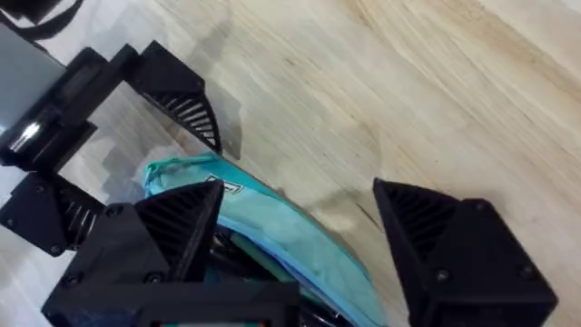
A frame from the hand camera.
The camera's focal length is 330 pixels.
(1) What's the camera's distance to pixel (47,229) (centimetres)?
Solution: 24.5 centimeters
(2) What's the camera's distance to pixel (471,114) (centimetres)?
Solution: 31.8 centimeters
(3) What's the camera's distance to pixel (198,98) (centimetres)?
Solution: 27.7 centimeters
(4) What's the camera's distance to pixel (497,124) (centimetres)?
Solution: 31.3 centimeters
(5) What's the camera's distance to pixel (231,151) (centimetres)?
Solution: 34.7 centimeters
(6) What's the camera's distance to pixel (340,292) (centimetres)?
Solution: 23.4 centimeters
(7) How far is pixel (351,72) from where the picture was taken (centimetres)?
Solution: 34.0 centimeters
